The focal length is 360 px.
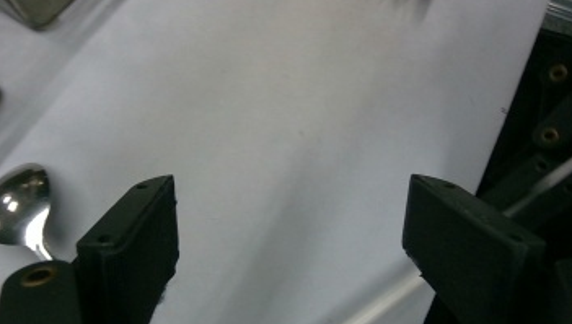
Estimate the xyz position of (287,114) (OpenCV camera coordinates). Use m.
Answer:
(0.001, -0.025, 0.187)

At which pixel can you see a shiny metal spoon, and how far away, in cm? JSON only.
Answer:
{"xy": [18, 210], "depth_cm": 14.9}

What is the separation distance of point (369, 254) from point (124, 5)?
0.199m

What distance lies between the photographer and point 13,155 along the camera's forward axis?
0.172m

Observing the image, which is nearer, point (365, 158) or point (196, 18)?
point (365, 158)

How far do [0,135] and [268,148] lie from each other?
141mm

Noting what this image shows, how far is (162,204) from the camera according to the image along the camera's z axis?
85 millimetres

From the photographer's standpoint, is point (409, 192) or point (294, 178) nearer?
point (409, 192)

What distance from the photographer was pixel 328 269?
0.159 metres

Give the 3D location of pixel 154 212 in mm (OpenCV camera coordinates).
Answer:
(-31, 12, 80)

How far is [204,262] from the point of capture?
0.157m

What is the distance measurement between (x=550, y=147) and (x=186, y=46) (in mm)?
179

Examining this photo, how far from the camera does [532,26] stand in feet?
0.705

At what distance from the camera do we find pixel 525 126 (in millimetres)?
189

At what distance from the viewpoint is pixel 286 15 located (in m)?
0.211

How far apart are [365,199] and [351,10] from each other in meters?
0.116

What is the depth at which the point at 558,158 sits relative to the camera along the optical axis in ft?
0.460

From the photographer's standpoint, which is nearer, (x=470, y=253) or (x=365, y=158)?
(x=470, y=253)
